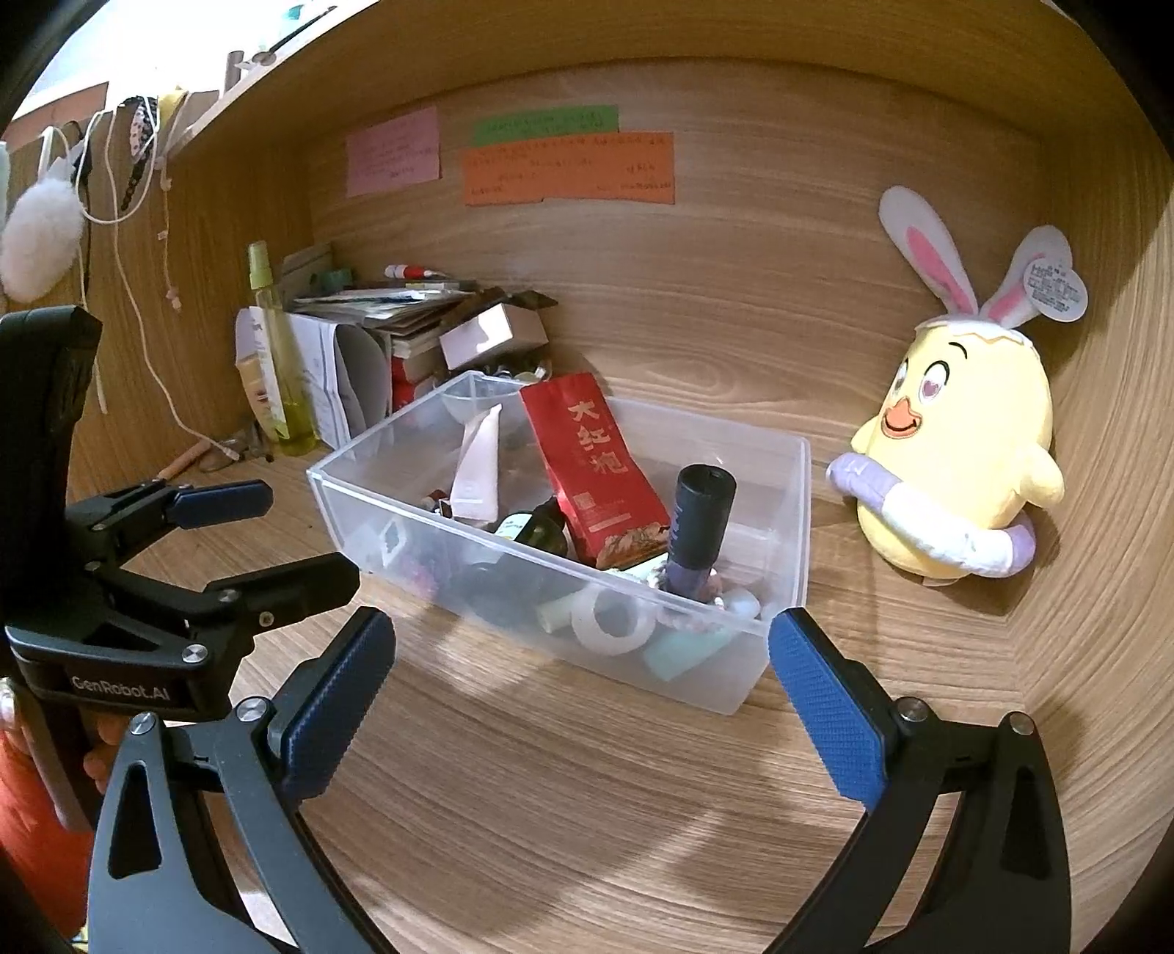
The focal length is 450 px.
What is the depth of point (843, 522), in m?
0.31
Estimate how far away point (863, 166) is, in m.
0.23
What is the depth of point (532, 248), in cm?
38.6
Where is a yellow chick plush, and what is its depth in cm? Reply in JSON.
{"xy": [962, 470], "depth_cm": 18.5}
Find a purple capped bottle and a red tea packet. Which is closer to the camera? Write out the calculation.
Purple capped bottle: at (694, 529), depth: about 19.5 cm
Red tea packet: at (588, 470), depth: about 28.0 cm
Compare the depths: 19.5 < 28.0
Answer: purple capped bottle
